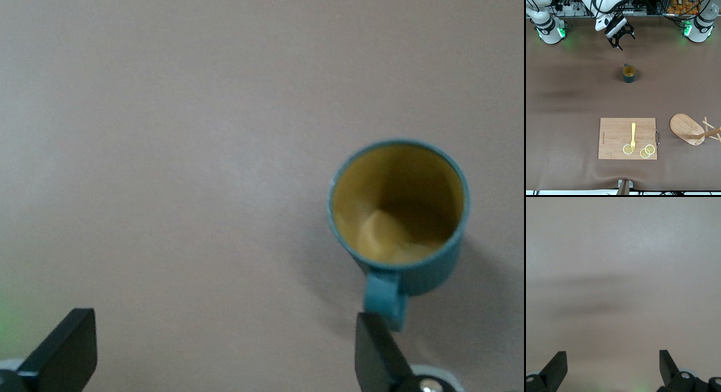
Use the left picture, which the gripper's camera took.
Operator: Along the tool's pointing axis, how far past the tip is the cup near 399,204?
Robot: 192 millimeters
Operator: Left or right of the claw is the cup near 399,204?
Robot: right
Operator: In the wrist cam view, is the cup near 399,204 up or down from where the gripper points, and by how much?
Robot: 17 millimeters up
